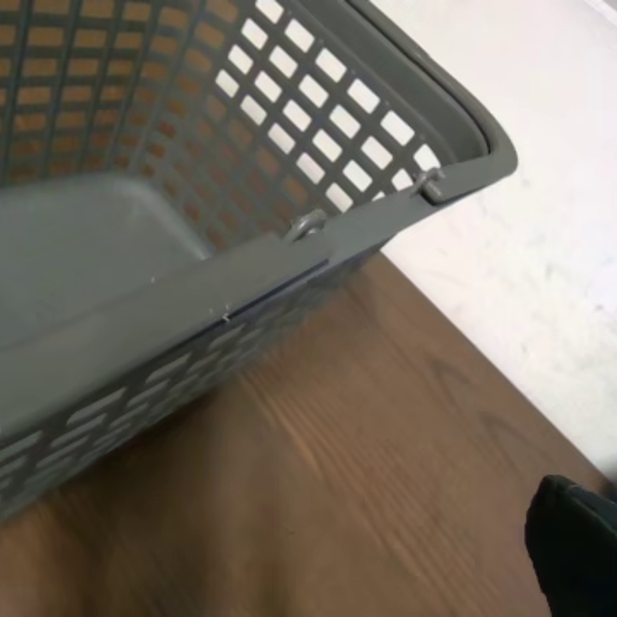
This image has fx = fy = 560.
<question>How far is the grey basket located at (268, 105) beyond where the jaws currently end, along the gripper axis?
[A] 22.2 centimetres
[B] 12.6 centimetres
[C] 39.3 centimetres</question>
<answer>C</answer>
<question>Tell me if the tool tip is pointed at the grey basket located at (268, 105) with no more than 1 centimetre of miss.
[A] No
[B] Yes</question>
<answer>A</answer>
